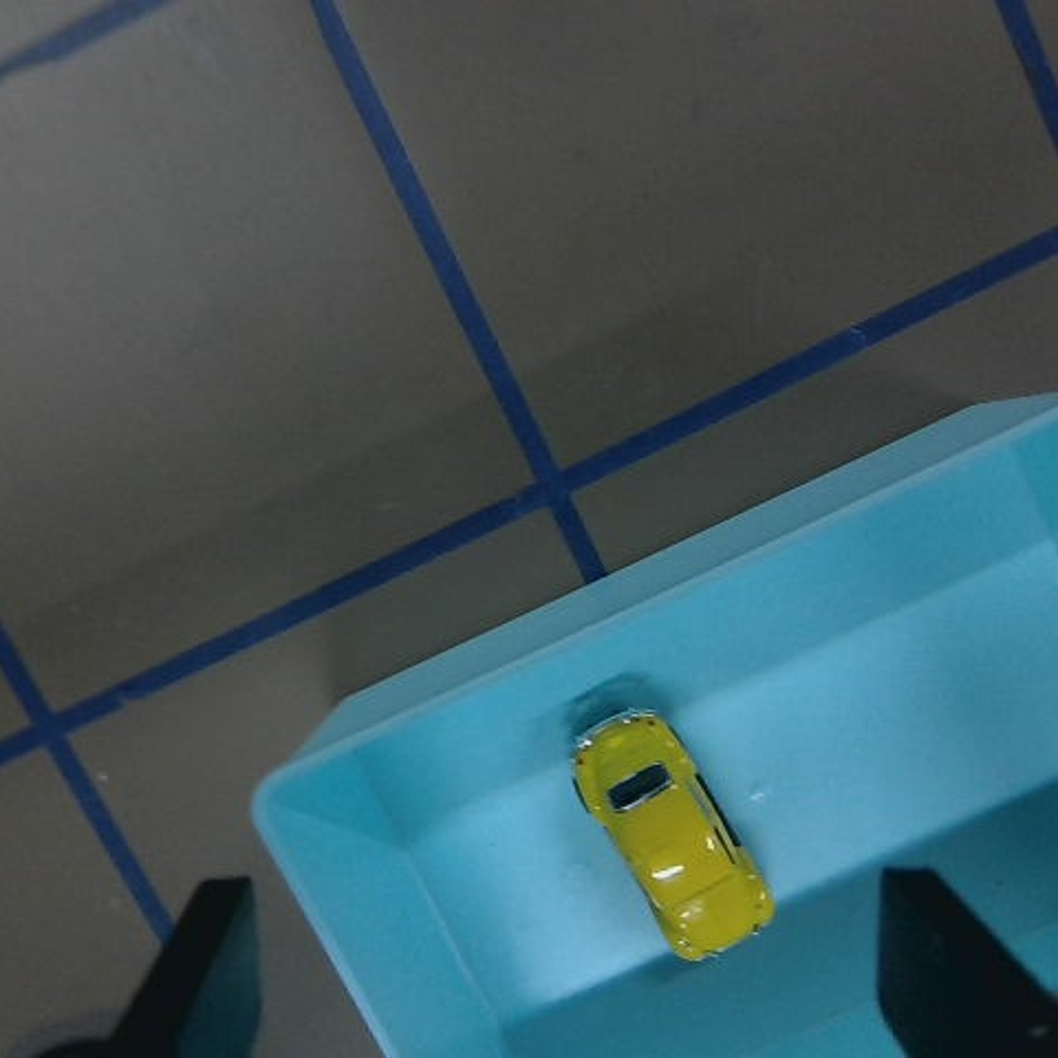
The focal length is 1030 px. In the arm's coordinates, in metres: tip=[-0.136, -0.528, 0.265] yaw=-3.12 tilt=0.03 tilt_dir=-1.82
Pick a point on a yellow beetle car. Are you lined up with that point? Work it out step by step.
Yellow beetle car: at (640, 783)
Spot straight below the gripper: (519, 658)
Error right in the picture ≈ 0.049 m
Error up in the picture ≈ -0.065 m
Picture right, in the arm's axes = (cos(yaw), sin(yaw)) = (cos(-3.12), sin(-3.12)) = (-1.000, -0.022)
Picture up, in the arm's axes = (-sin(yaw), cos(yaw)) = (0.022, -1.000)
Move = error right * picture right + error up * picture up = 0.049 * (-1.000, -0.022) + (-0.065) * (0.022, -1.000) = (-0.050, 0.064) m
Goal = tip + move = (-0.136, -0.528) + (-0.050, 0.064) = (-0.186, -0.464) m
Length of the move = sqrt((-0.050)^2 + 0.064^2) = 0.081 m
Lined up (within 0.02 m)? 0.081 >= 0.02, so no
